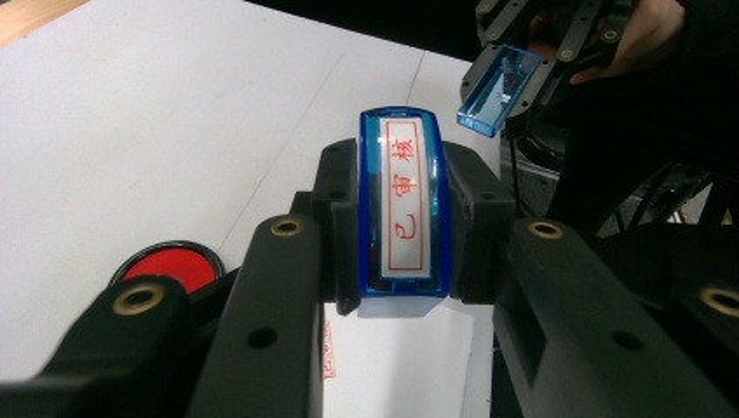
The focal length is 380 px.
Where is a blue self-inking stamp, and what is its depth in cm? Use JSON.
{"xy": [403, 201], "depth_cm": 9.6}
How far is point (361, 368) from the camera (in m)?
0.229
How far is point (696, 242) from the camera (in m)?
0.337
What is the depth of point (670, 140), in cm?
31.5
